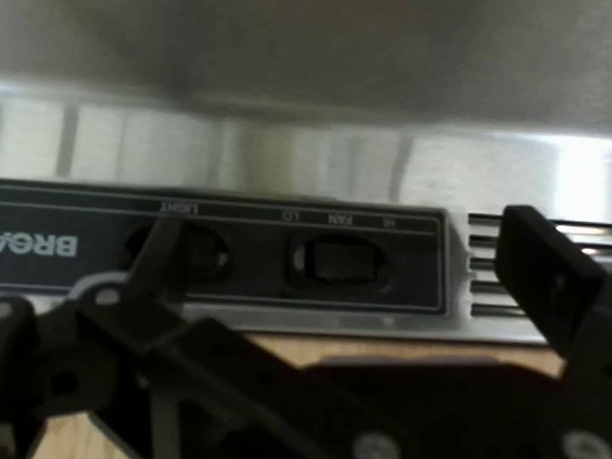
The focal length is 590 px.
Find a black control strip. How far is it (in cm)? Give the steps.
Location: (19, 234)
Edges: (182, 286), (188, 191)
Size in the image = √((188 − 182)² + (286 − 191)²) = 95 px
Physical size ≈ 2.7 cm
Depth = focal length × physical size / size in the image = 590 × 2.7 / 95 = 16.8 cm
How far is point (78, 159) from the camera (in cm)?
16.3
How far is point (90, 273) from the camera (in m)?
0.159
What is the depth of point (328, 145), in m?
0.173
